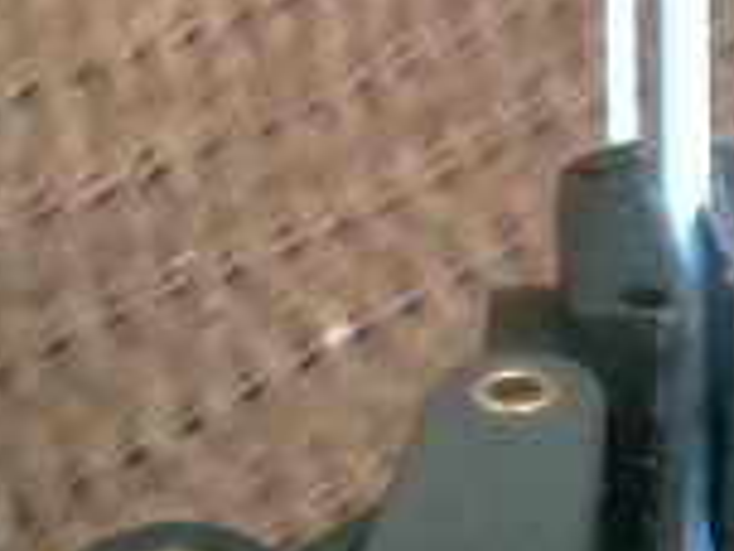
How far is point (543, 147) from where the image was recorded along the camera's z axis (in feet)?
0.712

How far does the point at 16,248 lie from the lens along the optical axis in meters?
0.212

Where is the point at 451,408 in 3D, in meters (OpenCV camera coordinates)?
(0.006, 0.010, 0.077)

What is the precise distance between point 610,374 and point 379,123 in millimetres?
141

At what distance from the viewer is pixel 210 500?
7.61 inches

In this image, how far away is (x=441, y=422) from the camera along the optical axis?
75 millimetres

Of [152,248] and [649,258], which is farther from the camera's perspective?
[152,248]

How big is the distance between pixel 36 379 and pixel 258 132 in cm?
6.2

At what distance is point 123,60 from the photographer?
0.744ft

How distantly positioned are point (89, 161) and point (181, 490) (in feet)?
0.221

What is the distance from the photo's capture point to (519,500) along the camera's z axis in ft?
0.217

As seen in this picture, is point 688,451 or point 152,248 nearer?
point 688,451

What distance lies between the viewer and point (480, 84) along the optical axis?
0.223 m

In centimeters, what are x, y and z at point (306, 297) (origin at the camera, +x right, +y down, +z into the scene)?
(-1.0, 0.4, 20.7)

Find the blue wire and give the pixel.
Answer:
(683, 41)

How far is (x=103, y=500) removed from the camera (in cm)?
19.4

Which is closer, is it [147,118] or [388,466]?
[388,466]
